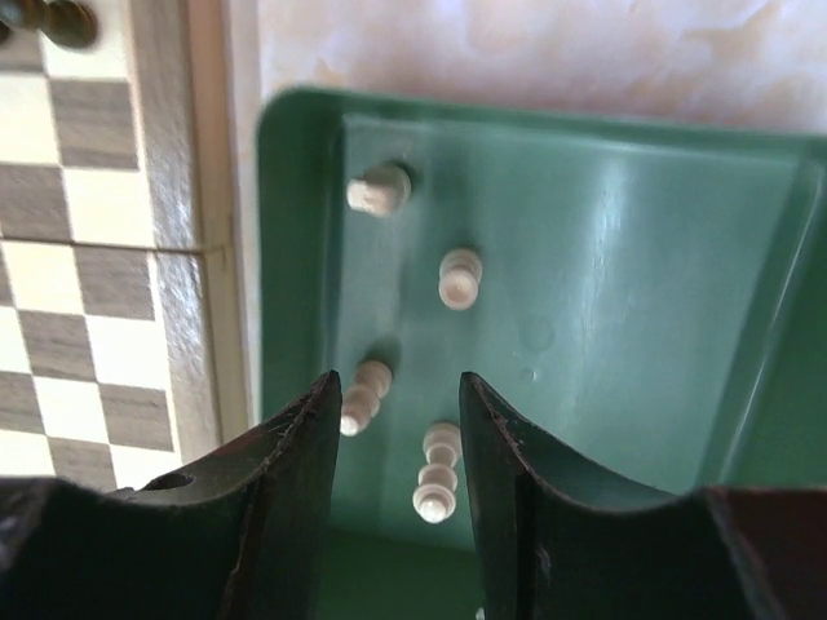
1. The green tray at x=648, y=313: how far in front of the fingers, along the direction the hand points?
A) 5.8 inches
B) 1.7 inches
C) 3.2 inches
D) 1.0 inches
B
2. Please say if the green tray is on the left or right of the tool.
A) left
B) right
B
